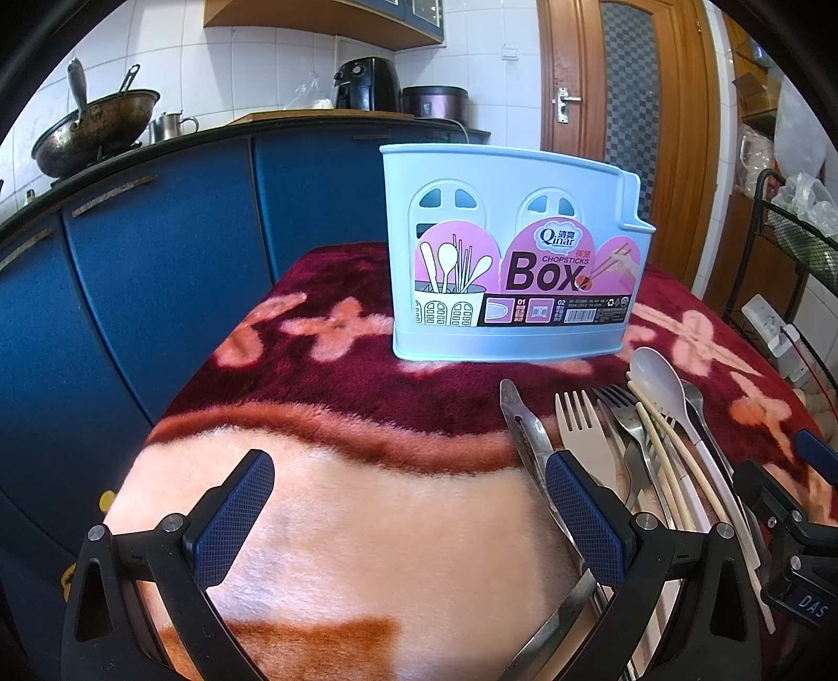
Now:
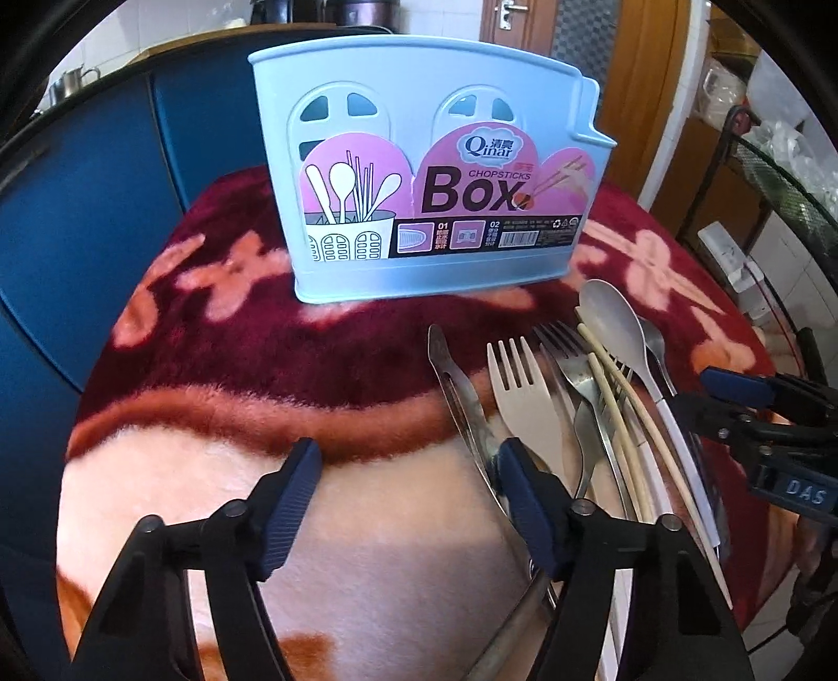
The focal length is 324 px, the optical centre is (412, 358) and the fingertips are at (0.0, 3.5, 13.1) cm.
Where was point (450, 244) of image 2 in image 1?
[526, 318]
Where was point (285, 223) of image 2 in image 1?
[395, 288]
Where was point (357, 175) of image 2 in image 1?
[459, 254]
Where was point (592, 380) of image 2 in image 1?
[640, 425]
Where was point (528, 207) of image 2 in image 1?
[587, 288]
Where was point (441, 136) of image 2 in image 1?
[522, 228]
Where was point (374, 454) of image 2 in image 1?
[461, 470]
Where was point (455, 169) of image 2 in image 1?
[532, 254]
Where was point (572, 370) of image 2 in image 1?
[623, 416]
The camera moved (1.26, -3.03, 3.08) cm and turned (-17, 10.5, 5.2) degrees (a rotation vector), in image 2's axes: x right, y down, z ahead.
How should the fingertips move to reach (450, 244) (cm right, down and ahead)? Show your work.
In image 1: (526, 318)
Lens distortion: small
Corrected for the turn = (526, 318) rotated by (17, -10.5, -5.2) degrees = (461, 210)
Disparity in y = 210 - 244 = -34 px
Pixels from centre = 210 - 358 = -148 px
Depth = (focal length * move down - pixels from centre * move ahead) / disparity = (324 * (-3.03) - (-148) * 3.08) / (-34) = (-981.72 - (-455.84)) / (-34) = -525.88 / (-34) = 15.5 cm
Right of the camera: about 1.9 cm
Down from the camera: about -5.7 cm
Offset = (right, down, depth) - fingertips = (1.9, -5.7, 15.5) - (0.0, 3.5, 13.1) = (1.9, -9.2, 2.4) cm
Between the fingers? no
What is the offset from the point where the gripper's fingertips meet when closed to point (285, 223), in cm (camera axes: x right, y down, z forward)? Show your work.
In image 1: (395, 288)
Lens distortion: too large to triangulate
Depth by eye: about 14.5 cm
Right of the camera: about -6.5 cm
Down from the camera: about -6.9 cm
Offset = (right, down, depth) - fingertips = (-6.5, -6.9, 14.5) - (0.0, 3.5, 13.1) = (-6.5, -10.4, 1.4) cm
Between the fingers? no
